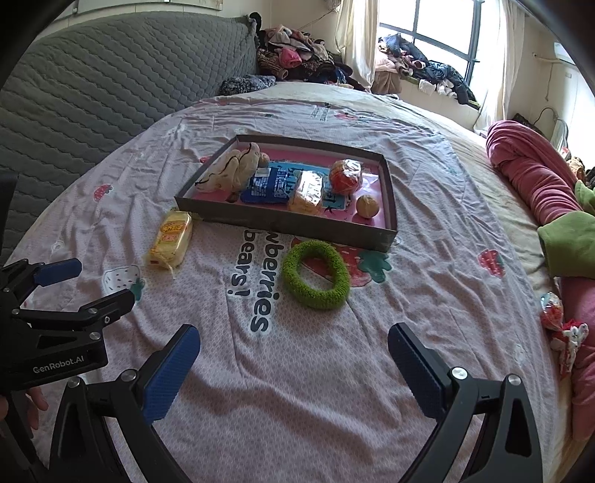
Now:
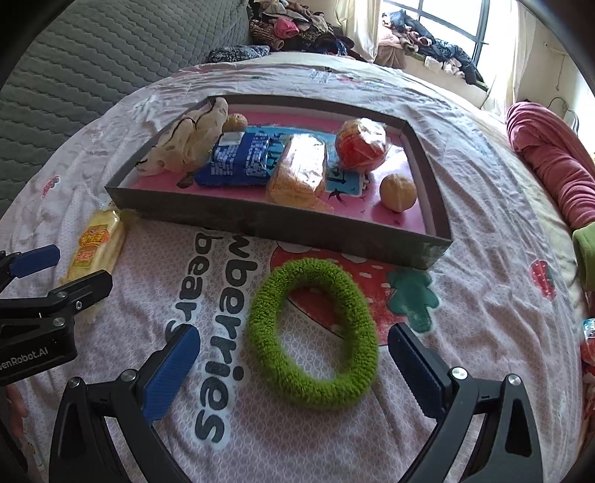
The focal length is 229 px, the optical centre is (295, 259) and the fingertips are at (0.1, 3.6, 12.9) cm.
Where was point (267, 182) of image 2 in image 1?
[288, 201]
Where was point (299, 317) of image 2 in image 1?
[308, 271]
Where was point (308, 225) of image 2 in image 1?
[312, 225]
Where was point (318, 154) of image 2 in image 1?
[318, 184]
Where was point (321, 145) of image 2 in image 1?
[320, 178]
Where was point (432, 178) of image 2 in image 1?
[392, 197]
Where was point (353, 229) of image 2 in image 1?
[339, 229]
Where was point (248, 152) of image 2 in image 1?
[275, 182]
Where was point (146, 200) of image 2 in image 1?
[211, 208]
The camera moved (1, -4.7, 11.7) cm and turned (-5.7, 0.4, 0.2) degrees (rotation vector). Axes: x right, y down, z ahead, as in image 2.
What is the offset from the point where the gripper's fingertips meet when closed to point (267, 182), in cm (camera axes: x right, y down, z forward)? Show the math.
Same point in image 1: (288, 201)
Lens distortion: small
With the camera's turn undone = (288, 201) rotated by (5.7, -0.4, -0.2) degrees = (286, 176)
Parallax in x = 286 − 267 = 19 px
Pixels from centre = 286 − 295 = -9 px
Depth = (focal length × move right − pixels from centre × move ahead) ÷ parallax = (229 × 1 − (-9) × 11.7) ÷ 19 = (229 − (-105.3)) ÷ 19 = 334.3 ÷ 19 = 17.6 cm
Right of the camera ≈ -2.2 cm
Down from the camera ≈ -6.3 cm
Offset = (right, down, depth) − fingertips = (-2.2, -6.3, 17.6) − (0.1, 3.6, 12.9) = (-2.3, -9.9, 4.7) cm
If I closed now, would that point be between the fingertips? no
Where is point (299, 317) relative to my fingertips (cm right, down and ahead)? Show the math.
Same point in image 1: (308, 271)
Lens distortion: small
With the camera's turn undone = (308, 271) rotated by (5.7, -0.4, -0.2) degrees = (306, 248)
Parallax in y = 248 − 317 = -69 px
Pixels from centre = 248 − 259 = -11 px
Depth = (focal length × move down − pixels from centre × move ahead) ÷ parallax = (229 × (-4.7) − (-11) × 11.7) ÷ (-69) = (-1076.3 − (-128.7)) ÷ (-69) = -947.6 ÷ (-69) = 13.7 cm
Right of the camera = (x − centre x) × depth ÷ focal length = (299 − 295) × 13.7 ÷ 229 = 0.2 cm
Down from the camera = (y − centre y) × depth ÷ focal length = (317 − 259) × 13.7 ÷ 229 = 3.5 cm
Offset = (right, down, depth) − fingertips = (0.2, 3.5, 13.7) − (0.1, 3.6, 12.9) = (0.1, -0.1, 0.8) cm
If I closed now, would that point be between the fingertips? maybe
